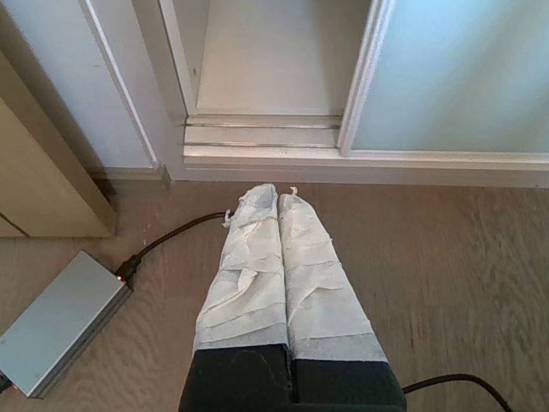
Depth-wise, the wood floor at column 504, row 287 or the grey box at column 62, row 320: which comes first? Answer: grey box
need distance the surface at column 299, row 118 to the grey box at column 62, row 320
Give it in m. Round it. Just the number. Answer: 0.53
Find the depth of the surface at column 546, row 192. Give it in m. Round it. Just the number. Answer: 0.83
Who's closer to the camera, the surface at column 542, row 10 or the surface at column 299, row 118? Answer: surface at column 542, row 10
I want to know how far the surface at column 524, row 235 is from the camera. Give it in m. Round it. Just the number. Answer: 0.80
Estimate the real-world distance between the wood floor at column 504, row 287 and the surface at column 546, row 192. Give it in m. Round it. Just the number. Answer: 0.21
